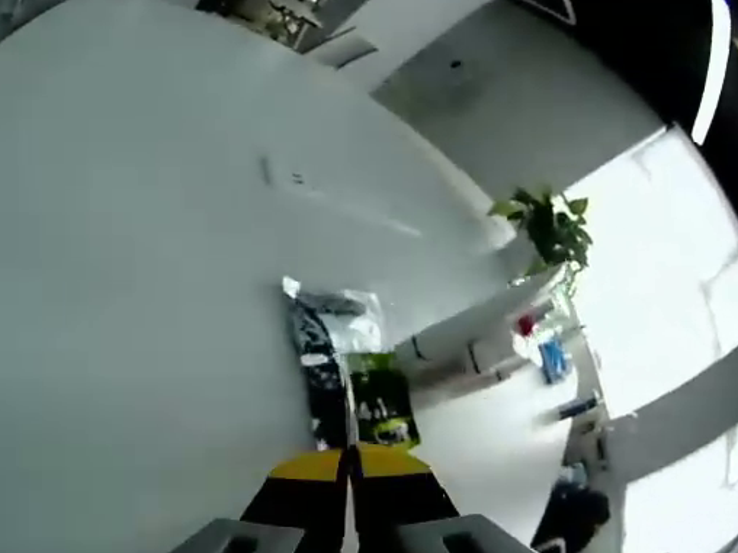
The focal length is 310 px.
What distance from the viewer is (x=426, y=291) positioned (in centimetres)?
41.6

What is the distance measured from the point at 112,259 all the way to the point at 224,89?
304 mm

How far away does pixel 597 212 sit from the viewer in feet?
6.21

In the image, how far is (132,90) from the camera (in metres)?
0.21

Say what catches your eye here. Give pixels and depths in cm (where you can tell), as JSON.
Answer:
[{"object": "dark green packet", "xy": [356, 370], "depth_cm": 24.1}, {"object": "thin white sachet", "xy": [347, 408]}, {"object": "potted plant", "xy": [545, 225], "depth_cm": 86.3}]

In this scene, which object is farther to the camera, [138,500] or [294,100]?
[294,100]

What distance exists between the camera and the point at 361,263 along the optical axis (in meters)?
0.33

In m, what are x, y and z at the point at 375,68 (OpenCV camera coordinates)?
(0.090, -1.903, 2.354)

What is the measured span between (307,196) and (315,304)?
0.14 m

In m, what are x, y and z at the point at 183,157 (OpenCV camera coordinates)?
(-0.162, -0.111, 0.225)

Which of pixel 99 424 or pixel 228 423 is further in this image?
pixel 228 423

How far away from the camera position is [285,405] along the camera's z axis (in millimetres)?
186

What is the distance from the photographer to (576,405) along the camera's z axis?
704 millimetres

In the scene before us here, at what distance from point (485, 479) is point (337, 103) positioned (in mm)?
723

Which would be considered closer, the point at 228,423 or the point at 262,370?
the point at 228,423

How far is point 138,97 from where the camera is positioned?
8.33 inches

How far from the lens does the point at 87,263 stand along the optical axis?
129 mm

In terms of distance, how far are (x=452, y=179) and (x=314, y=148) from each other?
2.408 feet
